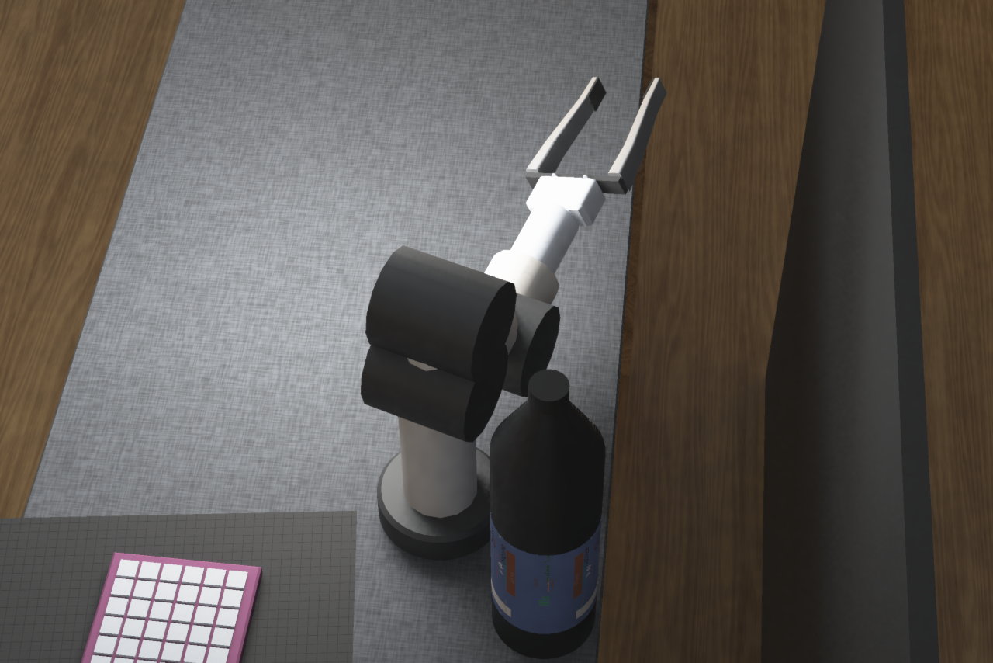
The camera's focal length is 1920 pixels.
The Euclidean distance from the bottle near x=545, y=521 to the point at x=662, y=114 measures 1.96 metres.
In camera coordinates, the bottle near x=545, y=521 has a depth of 1.45 metres.
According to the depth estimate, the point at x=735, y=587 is 2.70 metres from the camera.
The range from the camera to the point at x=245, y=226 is 1.93 metres.
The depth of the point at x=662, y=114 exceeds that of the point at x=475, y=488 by 1.66 metres.
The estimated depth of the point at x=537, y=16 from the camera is 2.13 metres.
